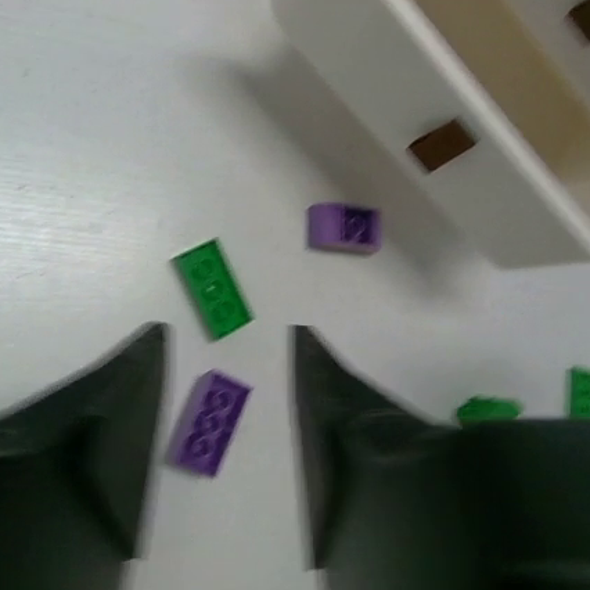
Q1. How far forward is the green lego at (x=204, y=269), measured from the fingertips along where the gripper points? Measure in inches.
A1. 6.2

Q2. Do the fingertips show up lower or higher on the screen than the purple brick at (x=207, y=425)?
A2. Higher.

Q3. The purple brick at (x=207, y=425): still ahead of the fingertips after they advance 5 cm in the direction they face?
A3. Yep.

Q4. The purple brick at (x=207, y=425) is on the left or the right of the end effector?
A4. left

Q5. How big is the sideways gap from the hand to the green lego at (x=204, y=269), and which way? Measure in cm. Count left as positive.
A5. 2.5

